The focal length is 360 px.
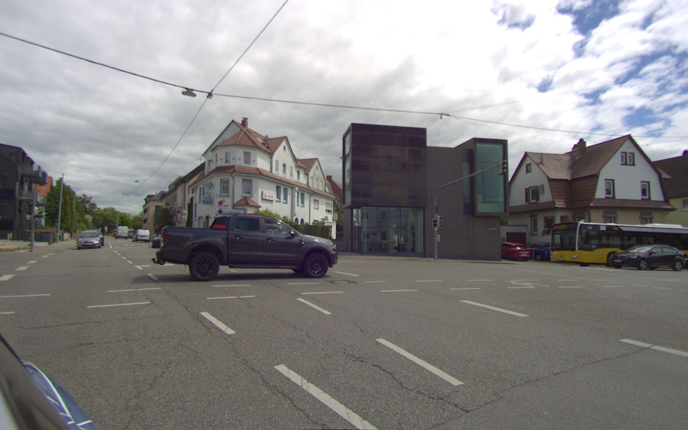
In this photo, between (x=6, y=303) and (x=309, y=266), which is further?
(x=309, y=266)

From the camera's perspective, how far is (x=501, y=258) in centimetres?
2914

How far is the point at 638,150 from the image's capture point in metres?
31.6

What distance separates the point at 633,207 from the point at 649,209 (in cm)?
144

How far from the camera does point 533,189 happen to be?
1390 inches

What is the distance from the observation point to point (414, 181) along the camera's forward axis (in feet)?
91.4

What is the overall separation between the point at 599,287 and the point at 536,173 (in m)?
26.9

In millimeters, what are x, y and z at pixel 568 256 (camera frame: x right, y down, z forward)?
(15353, 2767, 23836)

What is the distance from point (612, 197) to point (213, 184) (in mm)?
36952

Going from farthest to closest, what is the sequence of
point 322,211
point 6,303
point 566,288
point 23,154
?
point 322,211 > point 23,154 > point 566,288 > point 6,303

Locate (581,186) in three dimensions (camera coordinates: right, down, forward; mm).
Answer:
(21621, -2380, 31813)

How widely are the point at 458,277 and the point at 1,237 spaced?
44.1 meters

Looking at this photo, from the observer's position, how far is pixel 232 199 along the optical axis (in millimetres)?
35793

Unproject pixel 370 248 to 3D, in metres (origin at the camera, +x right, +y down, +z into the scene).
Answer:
(4.56, 4.82, 51.42)

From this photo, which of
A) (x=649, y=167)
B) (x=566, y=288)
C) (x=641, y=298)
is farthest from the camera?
(x=649, y=167)

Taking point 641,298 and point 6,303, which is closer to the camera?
point 6,303

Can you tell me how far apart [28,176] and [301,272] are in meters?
44.0

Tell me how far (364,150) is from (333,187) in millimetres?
43752

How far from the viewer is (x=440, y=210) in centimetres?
2848

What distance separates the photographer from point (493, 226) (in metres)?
29.2

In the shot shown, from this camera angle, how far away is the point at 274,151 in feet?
134

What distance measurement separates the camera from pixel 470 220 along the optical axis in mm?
28916
